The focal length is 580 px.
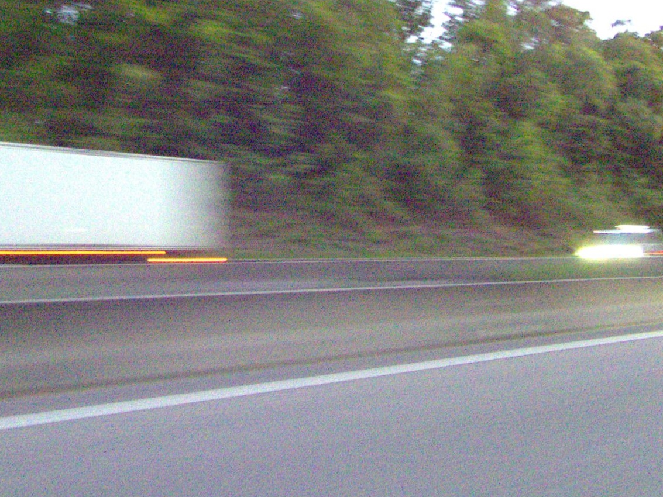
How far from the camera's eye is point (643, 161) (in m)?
75.1

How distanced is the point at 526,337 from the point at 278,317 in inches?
170

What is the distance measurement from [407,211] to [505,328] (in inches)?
1534

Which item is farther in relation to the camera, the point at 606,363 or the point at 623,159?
the point at 623,159

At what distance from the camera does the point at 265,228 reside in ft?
117

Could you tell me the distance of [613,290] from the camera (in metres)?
11.2

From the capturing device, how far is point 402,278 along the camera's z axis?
10633 mm

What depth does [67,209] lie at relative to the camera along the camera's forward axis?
51.6ft

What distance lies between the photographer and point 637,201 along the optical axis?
231 ft

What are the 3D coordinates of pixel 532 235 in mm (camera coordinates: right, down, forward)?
(17271, -1161, 52951)

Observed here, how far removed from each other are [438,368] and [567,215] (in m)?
60.2

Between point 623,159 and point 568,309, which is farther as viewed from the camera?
point 623,159

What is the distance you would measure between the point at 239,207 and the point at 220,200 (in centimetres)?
75

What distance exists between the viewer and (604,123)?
218 ft

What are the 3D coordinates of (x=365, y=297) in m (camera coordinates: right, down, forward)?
(0.42, 0.60, 7.54)

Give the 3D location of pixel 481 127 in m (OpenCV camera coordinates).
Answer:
(14.80, -11.64, 59.94)

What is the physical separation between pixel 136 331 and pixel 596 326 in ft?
26.1

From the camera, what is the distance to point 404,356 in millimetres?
7520

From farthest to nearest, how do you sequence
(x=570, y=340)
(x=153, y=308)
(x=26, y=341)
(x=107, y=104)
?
(x=107, y=104), (x=570, y=340), (x=153, y=308), (x=26, y=341)

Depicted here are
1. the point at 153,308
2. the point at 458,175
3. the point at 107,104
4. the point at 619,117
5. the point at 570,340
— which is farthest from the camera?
the point at 619,117

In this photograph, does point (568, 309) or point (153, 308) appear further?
point (568, 309)

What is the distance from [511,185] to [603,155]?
2428 cm

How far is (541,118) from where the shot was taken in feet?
192
